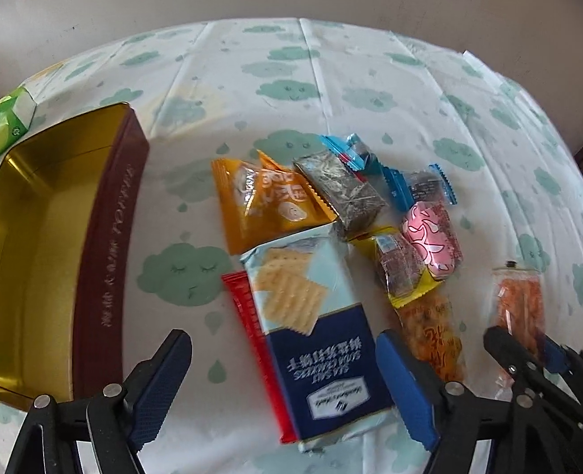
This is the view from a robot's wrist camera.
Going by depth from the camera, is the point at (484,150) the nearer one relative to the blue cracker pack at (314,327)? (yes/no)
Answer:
No.
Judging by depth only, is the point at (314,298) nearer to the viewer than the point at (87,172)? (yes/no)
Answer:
Yes.
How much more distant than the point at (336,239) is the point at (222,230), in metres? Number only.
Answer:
0.030
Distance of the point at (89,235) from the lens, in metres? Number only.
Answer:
0.124
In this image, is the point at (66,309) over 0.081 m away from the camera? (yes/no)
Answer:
Yes.
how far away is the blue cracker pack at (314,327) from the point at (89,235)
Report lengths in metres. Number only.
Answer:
0.133
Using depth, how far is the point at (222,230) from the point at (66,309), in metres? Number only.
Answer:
0.138
